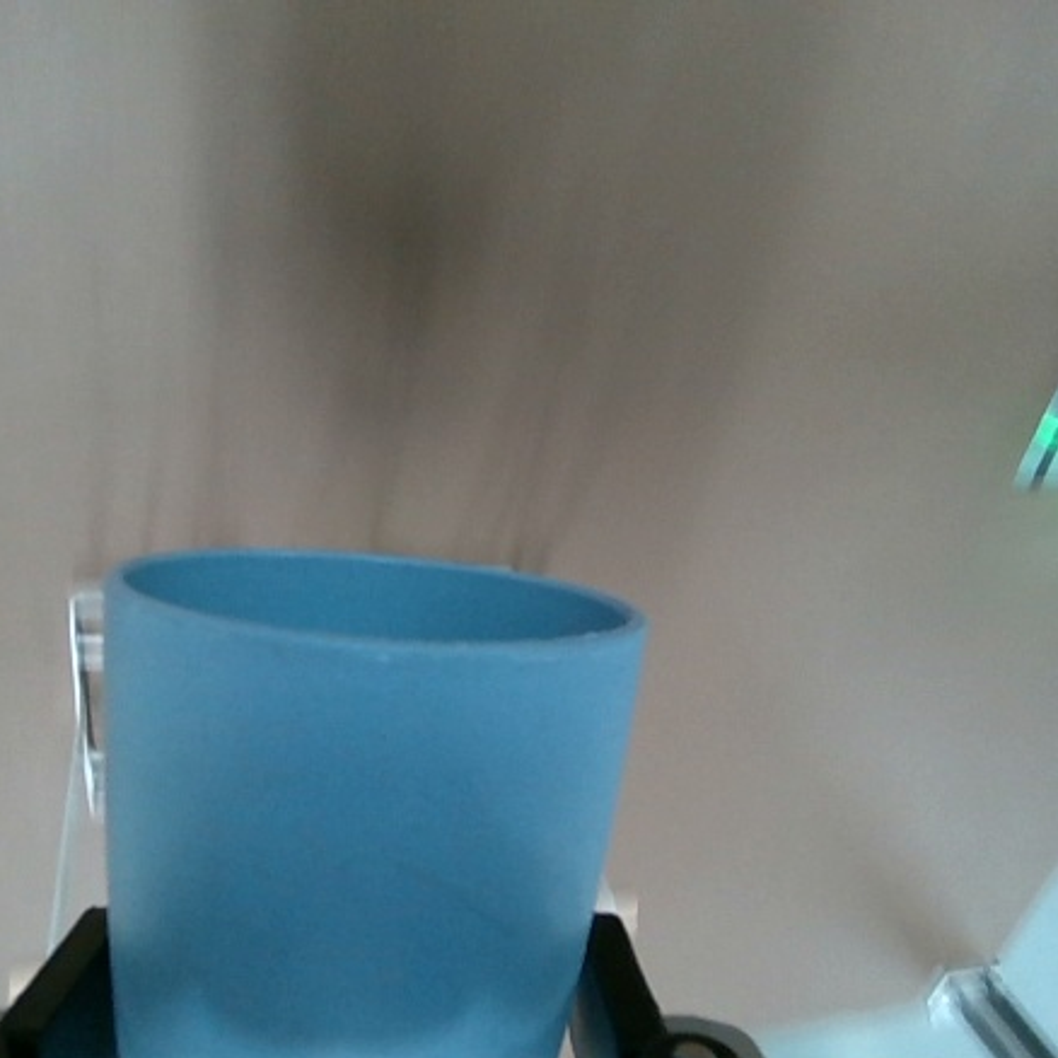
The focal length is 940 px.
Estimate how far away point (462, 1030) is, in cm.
11.4
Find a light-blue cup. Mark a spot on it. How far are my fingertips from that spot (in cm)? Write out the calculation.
Where the fingertips would meet: at (352, 944), depth ≈ 16.4 cm
Light-blue cup: at (368, 747), depth ≈ 10.0 cm
Ahead = object depth − fingertip depth = 10.0 − 16.4 = -6.4 cm
Right of the fingertips ≈ 0.6 cm
Down from the fingertips ≈ -4.6 cm
Distance = √(ahead² + right² + down²) = √((-6.4)² + 0.6² + (-4.6)²) = 7.9 cm
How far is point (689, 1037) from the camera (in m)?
0.113
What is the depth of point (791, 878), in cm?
69.7
